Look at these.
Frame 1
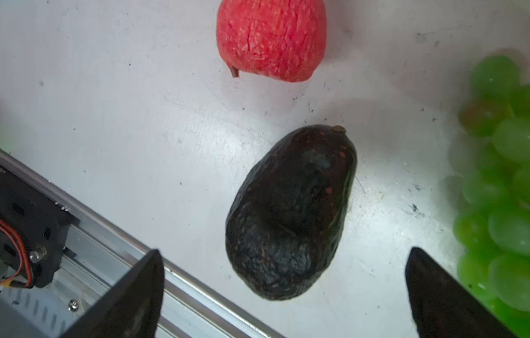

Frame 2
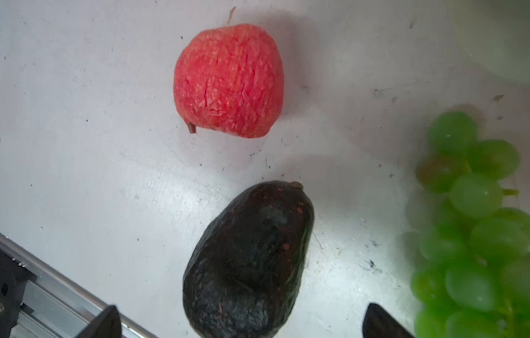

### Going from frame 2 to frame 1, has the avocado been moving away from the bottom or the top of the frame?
the bottom

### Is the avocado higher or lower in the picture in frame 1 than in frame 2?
higher

